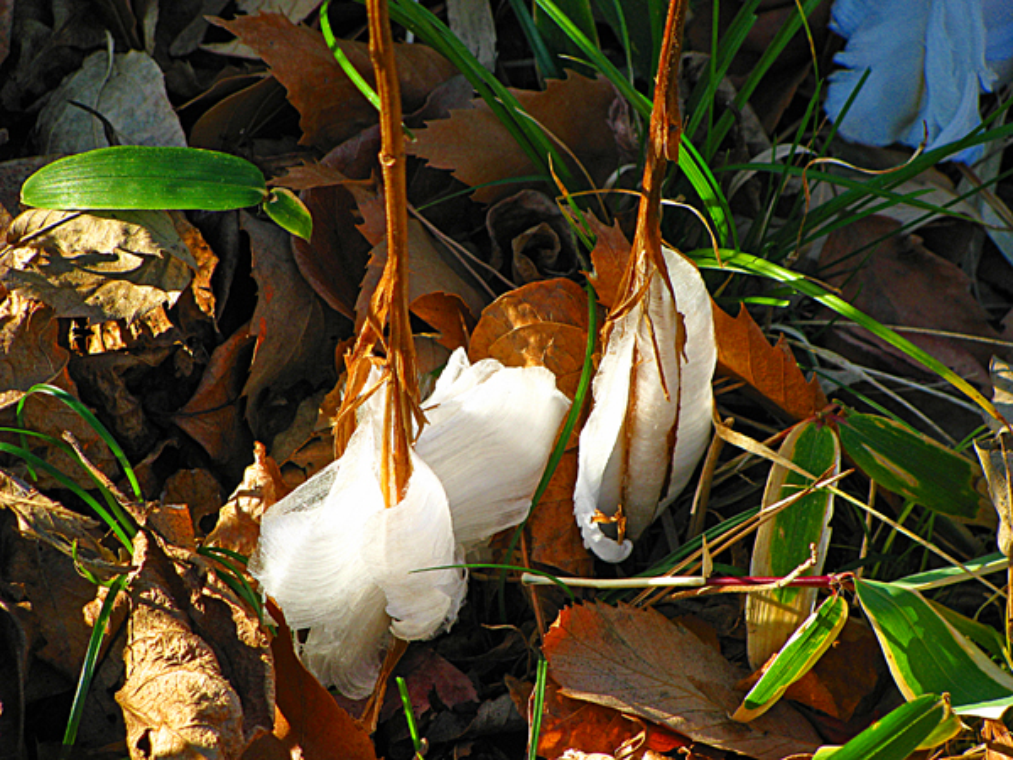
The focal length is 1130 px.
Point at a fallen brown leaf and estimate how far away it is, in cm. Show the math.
Pixel: (328, 78)
Endpoints: (211, 21), (424, 98)
Size in the image = √((424 − 211)² + (98 − 21)²) = 226 px
True size ≈ 5.6 cm
Distance from the camera = focal length × true size / size in the image = 1130 × 5.6 / 226 = 28.0 cm
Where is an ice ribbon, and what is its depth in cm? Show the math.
Pixel: (422, 532)
Endpoints: (301, 654), (544, 370)
Size in the image = √((544 − 301)² + (654 − 370)²) = 374 px
True size ≈ 7.8 cm
Distance from the camera = focal length × true size / size in the image = 1130 × 7.8 / 374 = 23.6 cm
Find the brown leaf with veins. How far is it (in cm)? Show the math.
Pixel: (556, 350)
Endpoints: (532, 282), (566, 570)
Size in the image = √((566 − 532)² + (570 − 282)²) = 290 px
True size ≈ 6.5 cm
Distance from the camera = focal length × true size / size in the image = 1130 × 6.5 / 290 = 25.3 cm
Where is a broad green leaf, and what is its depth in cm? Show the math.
Pixel: (790, 537)
Endpoints: (762, 664), (817, 423)
Size in the image = √((817 − 762)² + (664 − 423)²) = 247 px
True size ≈ 5.3 cm
Distance from the camera = focal length × true size / size in the image = 1130 × 5.3 / 247 = 24.2 cm
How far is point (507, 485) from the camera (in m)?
0.243
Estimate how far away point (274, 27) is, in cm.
27.7
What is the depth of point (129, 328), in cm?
25.9
